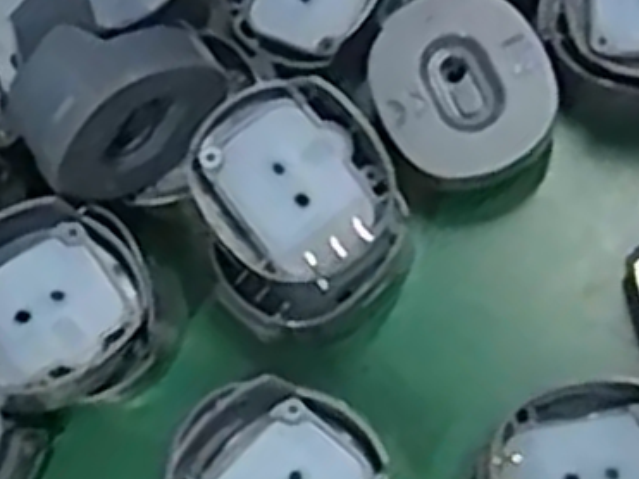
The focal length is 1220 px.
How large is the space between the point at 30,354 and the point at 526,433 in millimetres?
68

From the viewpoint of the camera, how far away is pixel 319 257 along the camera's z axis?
16.5cm

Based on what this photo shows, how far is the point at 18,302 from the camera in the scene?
168 millimetres

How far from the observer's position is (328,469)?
0.517 feet

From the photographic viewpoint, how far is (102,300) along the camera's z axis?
0.170 meters

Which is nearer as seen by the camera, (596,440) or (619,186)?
(596,440)

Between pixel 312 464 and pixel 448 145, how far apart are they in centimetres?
4.7

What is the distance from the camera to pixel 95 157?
0.551 ft

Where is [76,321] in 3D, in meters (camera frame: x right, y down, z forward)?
(-0.033, 0.011, 0.169)

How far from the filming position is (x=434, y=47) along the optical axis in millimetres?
172

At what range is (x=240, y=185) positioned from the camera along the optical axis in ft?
0.546

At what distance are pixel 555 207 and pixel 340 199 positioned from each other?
0.125 ft

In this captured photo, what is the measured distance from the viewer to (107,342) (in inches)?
6.65

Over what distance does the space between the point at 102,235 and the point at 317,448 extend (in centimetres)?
4.4

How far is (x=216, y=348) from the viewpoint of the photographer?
0.594ft

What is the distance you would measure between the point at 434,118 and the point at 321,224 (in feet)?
0.073

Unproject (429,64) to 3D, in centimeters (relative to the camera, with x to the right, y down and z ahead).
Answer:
(1.6, -2.5, 17.2)

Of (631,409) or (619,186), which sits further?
(619,186)

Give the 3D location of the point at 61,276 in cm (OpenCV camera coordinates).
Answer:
(-3.5, 0.5, 17.0)

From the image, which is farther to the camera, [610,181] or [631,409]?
[610,181]

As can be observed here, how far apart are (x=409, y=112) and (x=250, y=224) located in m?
0.027
